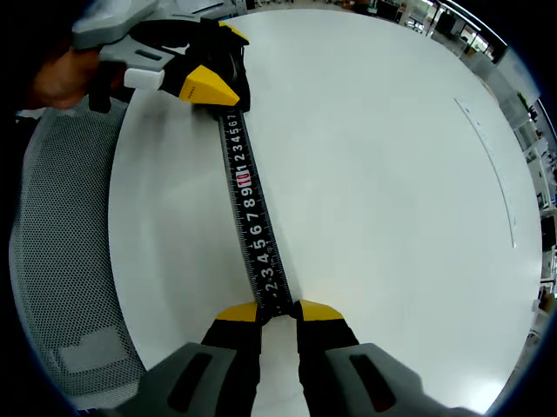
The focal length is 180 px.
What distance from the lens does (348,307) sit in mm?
122

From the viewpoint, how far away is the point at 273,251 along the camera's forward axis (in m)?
0.119

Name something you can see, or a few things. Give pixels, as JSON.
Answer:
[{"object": "chair", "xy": [61, 261]}]

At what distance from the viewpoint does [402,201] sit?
13.7 cm

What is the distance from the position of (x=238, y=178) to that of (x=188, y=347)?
11.1cm

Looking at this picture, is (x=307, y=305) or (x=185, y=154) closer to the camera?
(x=307, y=305)

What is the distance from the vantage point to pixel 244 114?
0.529 ft

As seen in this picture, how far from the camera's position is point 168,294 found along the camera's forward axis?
129 mm

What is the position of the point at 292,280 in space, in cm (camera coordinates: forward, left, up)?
(12.8, -0.9, -4.8)

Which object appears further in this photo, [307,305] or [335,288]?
[335,288]

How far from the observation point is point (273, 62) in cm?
18.2

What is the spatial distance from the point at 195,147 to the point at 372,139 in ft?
0.562

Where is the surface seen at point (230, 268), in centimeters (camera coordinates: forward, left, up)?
(13.2, 3.8, -4.0)

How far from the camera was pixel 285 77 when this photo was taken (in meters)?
0.172

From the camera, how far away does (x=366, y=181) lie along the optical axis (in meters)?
0.142

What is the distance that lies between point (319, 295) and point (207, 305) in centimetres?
8.8

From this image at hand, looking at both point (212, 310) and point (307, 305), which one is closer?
point (307, 305)

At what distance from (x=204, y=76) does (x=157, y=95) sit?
0.171 metres
